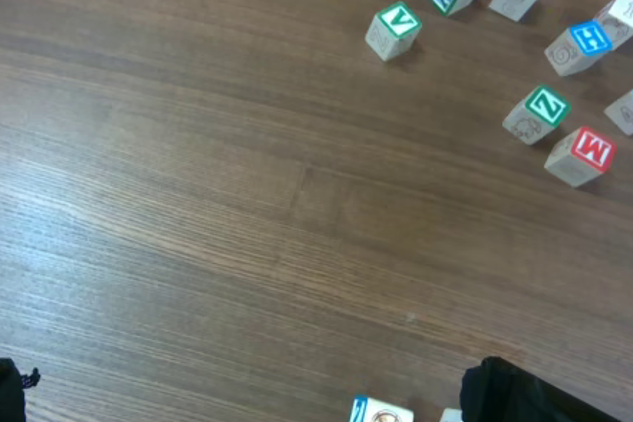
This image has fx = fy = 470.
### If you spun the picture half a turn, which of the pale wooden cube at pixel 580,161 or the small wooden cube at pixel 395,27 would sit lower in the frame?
The small wooden cube

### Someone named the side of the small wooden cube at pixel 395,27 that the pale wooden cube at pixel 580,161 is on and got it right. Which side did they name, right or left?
Right

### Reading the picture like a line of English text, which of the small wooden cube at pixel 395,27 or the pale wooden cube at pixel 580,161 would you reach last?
The pale wooden cube

